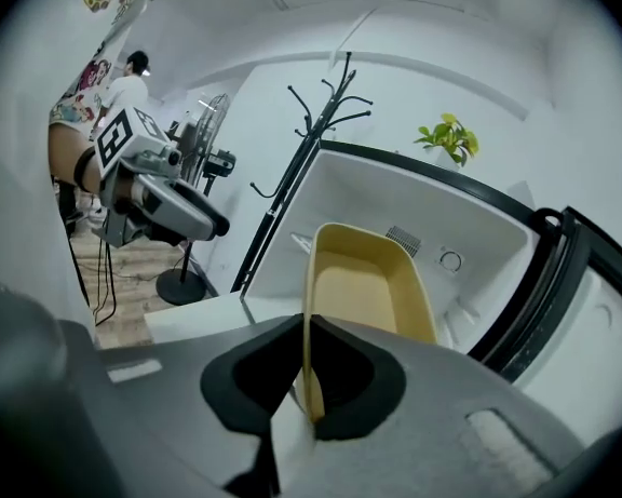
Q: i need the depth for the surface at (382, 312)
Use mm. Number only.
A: 160
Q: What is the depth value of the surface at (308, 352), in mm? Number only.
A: 102
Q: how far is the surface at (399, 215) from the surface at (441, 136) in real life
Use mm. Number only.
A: 204
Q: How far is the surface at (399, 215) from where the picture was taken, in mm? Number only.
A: 377
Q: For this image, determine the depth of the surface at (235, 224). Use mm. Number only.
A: 1067
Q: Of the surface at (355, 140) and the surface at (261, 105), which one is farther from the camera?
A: surface at (261, 105)
